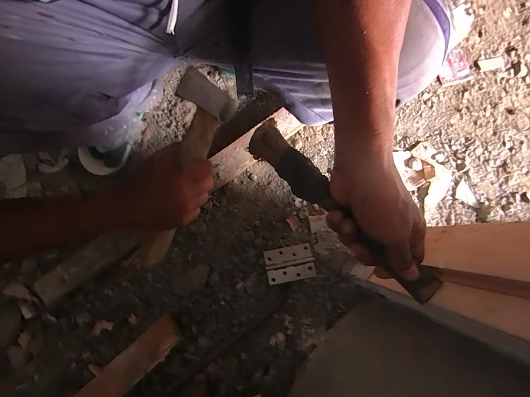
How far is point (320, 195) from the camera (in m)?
0.27
